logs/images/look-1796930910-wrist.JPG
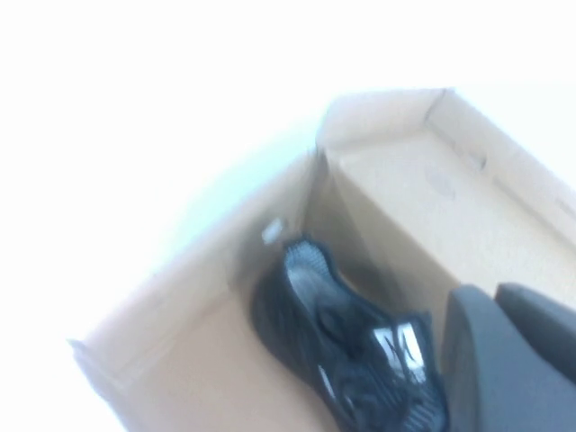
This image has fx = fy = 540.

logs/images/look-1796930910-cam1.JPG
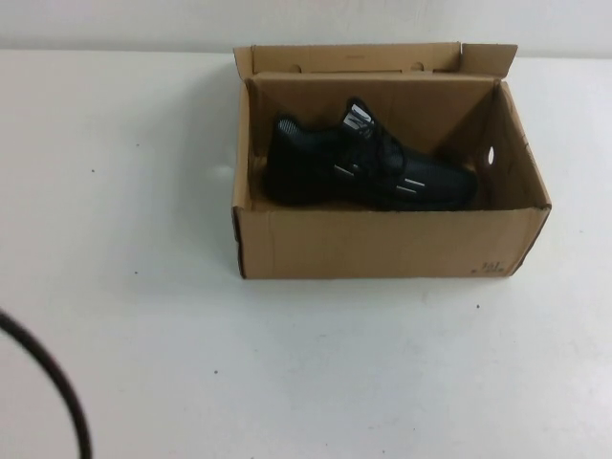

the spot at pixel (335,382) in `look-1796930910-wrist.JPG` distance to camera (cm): 38
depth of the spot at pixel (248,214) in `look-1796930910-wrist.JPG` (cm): 37
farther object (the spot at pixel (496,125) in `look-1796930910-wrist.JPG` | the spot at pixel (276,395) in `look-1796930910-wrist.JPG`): spot at pixel (496,125) in `look-1796930910-wrist.JPG`
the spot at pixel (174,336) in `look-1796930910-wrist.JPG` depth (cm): 45
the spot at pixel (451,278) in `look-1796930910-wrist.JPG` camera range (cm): 37
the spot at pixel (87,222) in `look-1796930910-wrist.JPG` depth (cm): 50
